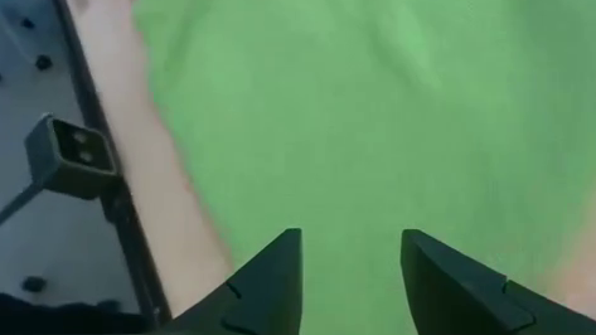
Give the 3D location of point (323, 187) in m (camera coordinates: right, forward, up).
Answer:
(0.015, 0.243, -0.012)

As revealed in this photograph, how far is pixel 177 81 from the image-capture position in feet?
1.053

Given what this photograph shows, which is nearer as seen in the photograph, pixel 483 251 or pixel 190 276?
pixel 483 251

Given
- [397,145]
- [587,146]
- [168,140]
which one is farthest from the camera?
[168,140]

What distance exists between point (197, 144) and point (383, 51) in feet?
0.466

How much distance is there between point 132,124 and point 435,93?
0.750ft

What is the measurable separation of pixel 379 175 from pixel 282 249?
15.2cm

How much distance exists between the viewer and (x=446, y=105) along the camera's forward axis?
0.225 metres

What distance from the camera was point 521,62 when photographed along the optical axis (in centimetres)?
21.4

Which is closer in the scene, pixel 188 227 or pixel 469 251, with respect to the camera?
pixel 469 251

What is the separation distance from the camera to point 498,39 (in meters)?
0.223

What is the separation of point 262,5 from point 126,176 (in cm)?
16.2

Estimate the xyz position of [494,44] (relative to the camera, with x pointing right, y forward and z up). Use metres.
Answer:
(0.110, 0.223, 0.069)

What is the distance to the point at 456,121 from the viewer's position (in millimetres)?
220

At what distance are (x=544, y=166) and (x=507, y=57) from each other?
0.065m

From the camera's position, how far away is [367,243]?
0.728ft

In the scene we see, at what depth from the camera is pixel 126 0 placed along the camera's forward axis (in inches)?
14.91

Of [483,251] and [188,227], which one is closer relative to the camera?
[483,251]

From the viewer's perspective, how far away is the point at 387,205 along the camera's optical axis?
22.3 cm

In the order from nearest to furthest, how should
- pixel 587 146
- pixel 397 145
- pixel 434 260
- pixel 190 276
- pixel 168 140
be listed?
pixel 434 260 → pixel 587 146 → pixel 397 145 → pixel 190 276 → pixel 168 140

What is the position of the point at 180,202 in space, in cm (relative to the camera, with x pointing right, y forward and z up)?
(-7.9, 28.4, -2.4)

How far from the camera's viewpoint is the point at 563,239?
0.182 meters
